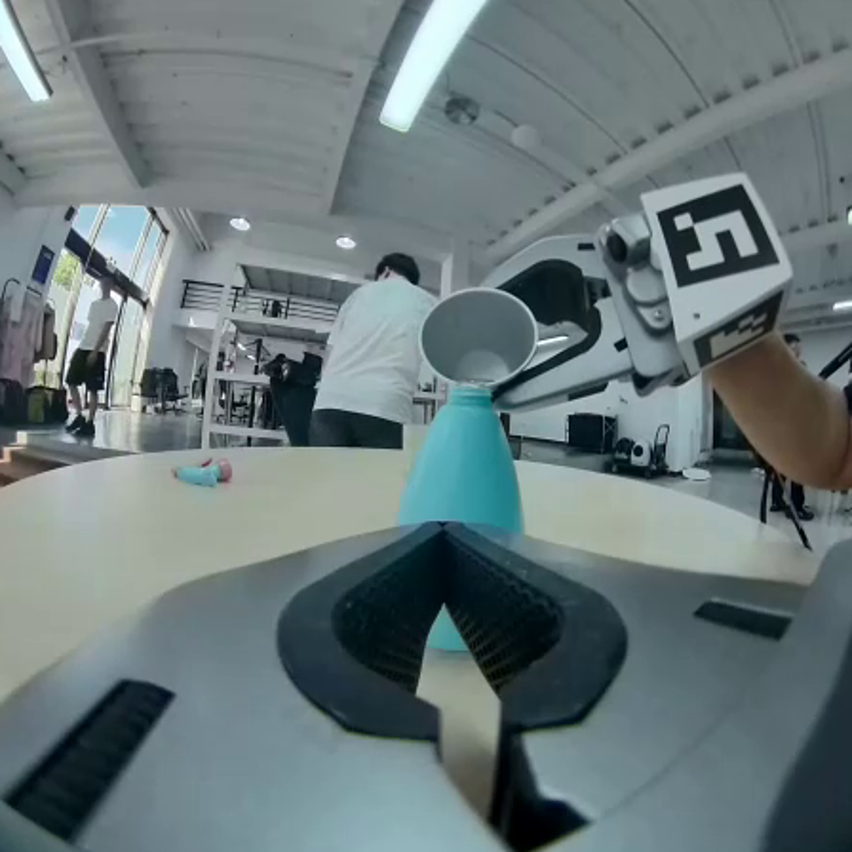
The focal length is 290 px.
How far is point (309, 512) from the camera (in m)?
0.29
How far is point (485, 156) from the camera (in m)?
1.94
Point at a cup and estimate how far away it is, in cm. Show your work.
Location: (478, 335)
Edge pixels: (421, 337), (537, 337)
Size in the image = 537 - 421 = 116 px
Real size ≈ 7.8 cm
Distance from the camera = focal length × real size / size in the image = 290 × 7.8 / 116 = 19.5 cm
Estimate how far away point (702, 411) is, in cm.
434.8
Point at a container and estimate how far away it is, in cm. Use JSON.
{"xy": [459, 464], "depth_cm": 14.5}
